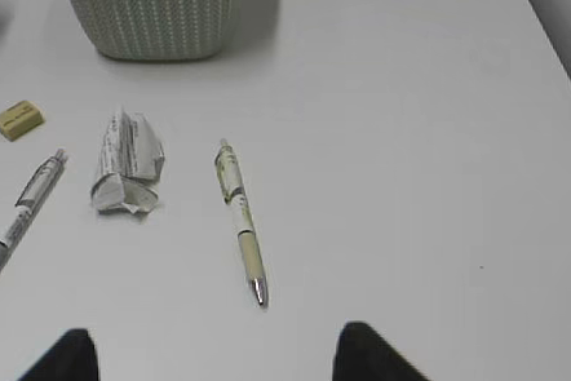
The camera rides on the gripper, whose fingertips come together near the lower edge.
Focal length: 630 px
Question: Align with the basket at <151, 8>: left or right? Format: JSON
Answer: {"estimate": "left"}

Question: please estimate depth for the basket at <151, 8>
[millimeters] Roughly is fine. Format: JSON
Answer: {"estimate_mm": 486}

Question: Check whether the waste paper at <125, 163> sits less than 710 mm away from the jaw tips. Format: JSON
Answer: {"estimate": true}

